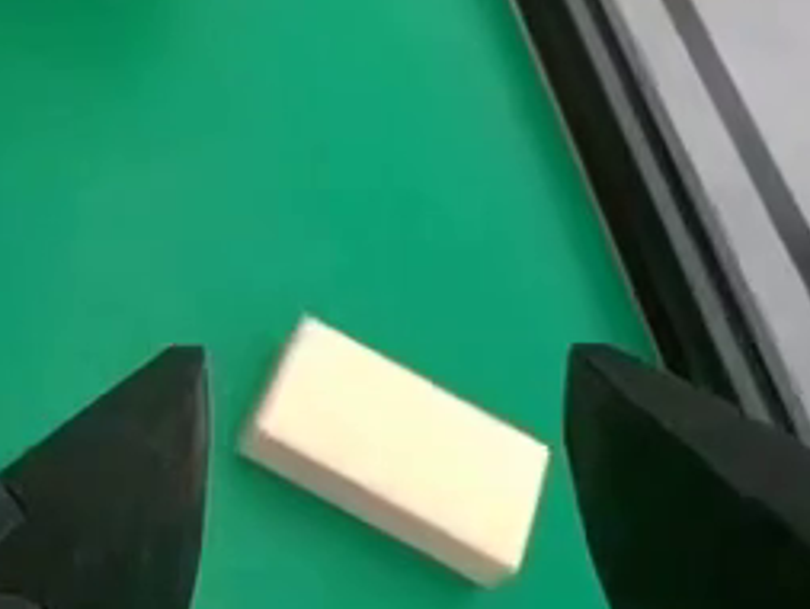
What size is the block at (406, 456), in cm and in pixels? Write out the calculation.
Actual size ≈ 6.3 cm
Edges: (271, 382), (532, 525)
Apparent size = sqrt((532 - 271)^2 + (525 - 382)^2) = 298 px
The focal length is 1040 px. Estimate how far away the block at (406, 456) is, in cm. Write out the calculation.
Depth = focal length * actual size / apparent size = 1040 * 6.3 / 298 = 22.0 cm
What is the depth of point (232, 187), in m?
0.252
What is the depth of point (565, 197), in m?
0.288
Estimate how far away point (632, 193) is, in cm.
28.2
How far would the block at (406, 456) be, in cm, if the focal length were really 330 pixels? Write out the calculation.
Depth = focal length * actual size / apparent size = 330 * 6.3 / 298 = 7.0 cm
